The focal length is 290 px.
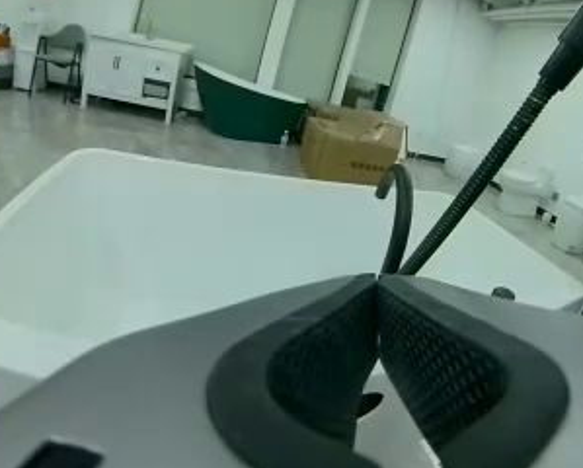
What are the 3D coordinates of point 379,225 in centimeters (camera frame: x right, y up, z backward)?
(31.4, 2.3, -105.9)

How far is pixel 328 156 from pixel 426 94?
2.441 m

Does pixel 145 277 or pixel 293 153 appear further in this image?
pixel 293 153

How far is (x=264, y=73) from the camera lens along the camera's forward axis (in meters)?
3.322

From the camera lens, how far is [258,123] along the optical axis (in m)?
3.019

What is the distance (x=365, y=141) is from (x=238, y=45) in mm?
2141

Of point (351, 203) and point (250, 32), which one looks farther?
point (250, 32)

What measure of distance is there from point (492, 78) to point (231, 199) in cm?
454.1

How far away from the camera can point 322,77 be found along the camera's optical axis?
3482 millimetres

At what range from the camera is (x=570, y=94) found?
2214 mm

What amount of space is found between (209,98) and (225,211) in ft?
7.769

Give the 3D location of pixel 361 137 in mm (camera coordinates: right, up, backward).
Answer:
(582, 809, -2376)

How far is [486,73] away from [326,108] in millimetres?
2914

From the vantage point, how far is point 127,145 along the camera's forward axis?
2.470 metres

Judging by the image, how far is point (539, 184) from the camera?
2521mm

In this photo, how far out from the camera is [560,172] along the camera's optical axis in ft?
8.362

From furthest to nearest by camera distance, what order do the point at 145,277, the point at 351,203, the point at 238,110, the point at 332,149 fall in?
the point at 238,110 → the point at 332,149 → the point at 351,203 → the point at 145,277

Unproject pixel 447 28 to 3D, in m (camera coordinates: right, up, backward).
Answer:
(2.156, 2.887, -3.083)

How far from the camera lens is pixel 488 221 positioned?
3.427 ft

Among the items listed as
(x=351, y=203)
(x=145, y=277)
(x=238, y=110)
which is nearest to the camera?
(x=145, y=277)

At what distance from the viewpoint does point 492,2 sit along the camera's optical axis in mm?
2642

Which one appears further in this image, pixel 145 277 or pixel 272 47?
pixel 272 47

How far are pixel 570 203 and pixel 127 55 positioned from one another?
4605 millimetres
